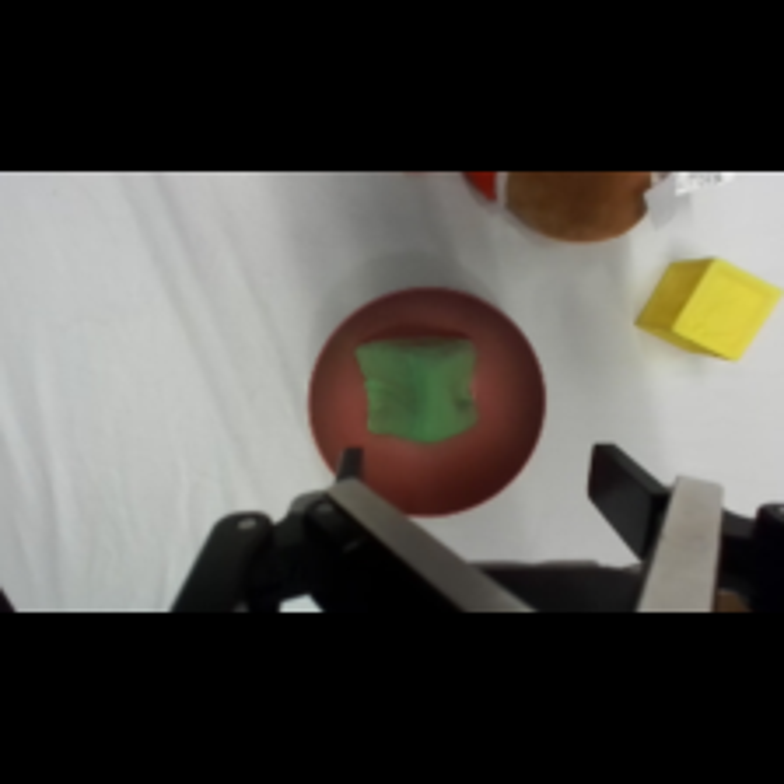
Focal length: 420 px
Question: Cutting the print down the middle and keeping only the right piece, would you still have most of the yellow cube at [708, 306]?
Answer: Yes.

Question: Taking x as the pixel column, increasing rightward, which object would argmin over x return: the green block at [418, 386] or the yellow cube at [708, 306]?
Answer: The green block.

